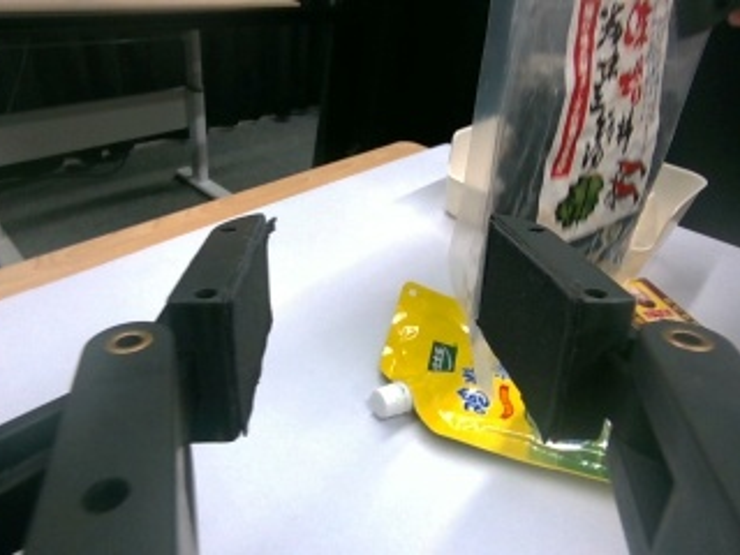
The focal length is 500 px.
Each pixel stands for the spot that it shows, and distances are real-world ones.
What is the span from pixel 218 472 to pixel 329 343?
0.436 ft

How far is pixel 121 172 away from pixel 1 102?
18.76 inches

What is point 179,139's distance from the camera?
2403 millimetres

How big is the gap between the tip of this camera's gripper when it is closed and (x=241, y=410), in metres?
0.042

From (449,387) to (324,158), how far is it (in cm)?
149.7

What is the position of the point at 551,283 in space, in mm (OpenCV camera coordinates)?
(30, 1, 85)

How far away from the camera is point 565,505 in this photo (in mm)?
299

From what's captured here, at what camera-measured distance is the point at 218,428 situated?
8.2 cm

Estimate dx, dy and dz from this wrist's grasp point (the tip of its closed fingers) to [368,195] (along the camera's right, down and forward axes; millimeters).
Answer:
(-1, -96, 511)

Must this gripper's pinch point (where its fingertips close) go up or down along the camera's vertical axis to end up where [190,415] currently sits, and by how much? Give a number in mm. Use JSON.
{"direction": "down", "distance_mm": 26}

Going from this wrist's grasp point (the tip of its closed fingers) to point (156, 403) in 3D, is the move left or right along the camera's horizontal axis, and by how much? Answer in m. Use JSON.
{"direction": "left", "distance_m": 0.025}

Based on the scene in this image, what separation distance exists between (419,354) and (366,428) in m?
0.077

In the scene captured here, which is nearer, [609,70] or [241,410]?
[241,410]

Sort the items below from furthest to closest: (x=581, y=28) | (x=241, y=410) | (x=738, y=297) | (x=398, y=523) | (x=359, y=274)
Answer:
(x=738, y=297), (x=359, y=274), (x=398, y=523), (x=581, y=28), (x=241, y=410)

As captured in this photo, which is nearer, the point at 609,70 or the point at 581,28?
the point at 581,28

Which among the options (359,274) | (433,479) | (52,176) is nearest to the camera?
(433,479)

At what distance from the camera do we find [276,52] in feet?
8.586

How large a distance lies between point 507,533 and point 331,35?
1.507 meters

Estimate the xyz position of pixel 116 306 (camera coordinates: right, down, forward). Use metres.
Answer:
(-0.202, 0.023, 0.388)

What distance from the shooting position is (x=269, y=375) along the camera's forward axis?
13.77 inches

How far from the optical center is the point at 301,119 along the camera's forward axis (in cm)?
294.2

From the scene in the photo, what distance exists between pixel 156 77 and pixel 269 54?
0.712m

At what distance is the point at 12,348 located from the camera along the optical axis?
1.108ft

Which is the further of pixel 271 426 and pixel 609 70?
pixel 271 426

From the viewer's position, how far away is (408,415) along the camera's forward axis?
1.110 feet

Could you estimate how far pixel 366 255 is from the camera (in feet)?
1.637

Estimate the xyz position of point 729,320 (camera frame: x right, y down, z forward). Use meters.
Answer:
(0.340, 0.041, 0.490)
